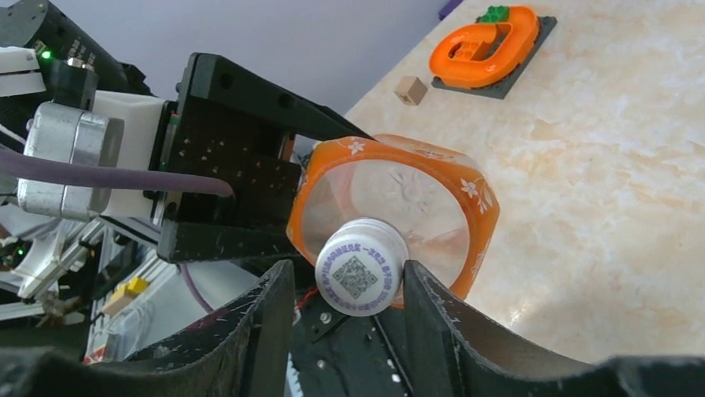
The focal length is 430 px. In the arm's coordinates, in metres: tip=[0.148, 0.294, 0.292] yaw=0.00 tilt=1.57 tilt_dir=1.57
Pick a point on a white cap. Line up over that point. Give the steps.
White cap: at (361, 257)
Spot straight below the gripper: (349, 267)
Gap right in the picture ≈ 0.008 m
Gap up in the picture ≈ -0.002 m
Picture right, in the arm's axes = (cos(yaw), sin(yaw)) = (cos(0.00), sin(0.00)) = (1.000, 0.000)
Picture up, in the arm's axes = (-sin(yaw), cos(yaw)) = (0.000, 1.000)
Move = gap right × picture right + gap up × picture up = 0.008 × (1.000, 0.000) + (-0.002) × (0.000, 1.000) = (0.008, -0.002) m
Target = tip + move = (0.148, 0.294) + (0.008, -0.002) = (0.156, 0.292) m
Distance to move = √(0.008² + (-0.002)²) = 0.008 m
Lined up before the move (within 0.02 m)? 0.008 < 0.02, so yes
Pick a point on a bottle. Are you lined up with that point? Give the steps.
Bottle: at (393, 204)
Spot straight below the gripper: (349, 267)
Gap right in the picture ≈ 0.004 m
Gap up in the picture ≈ 0.045 m
Picture right, in the arm's axes = (cos(yaw), sin(yaw)) = (cos(0.00), sin(0.00)) = (1.000, 0.000)
Picture up, in the arm's axes = (-sin(yaw), cos(yaw)) = (0.000, 1.000)
Move = gap right × picture right + gap up × picture up = 0.004 × (1.000, 0.000) + 0.045 × (0.000, 1.000) = (0.004, 0.045) m
Target = tip + move = (0.148, 0.294) + (0.004, 0.045) = (0.152, 0.339) m
Distance to move = √(0.004² + 0.045²) = 0.045 m
Lined up (within 0.02 m)? 0.045 ≥ 0.02, so no
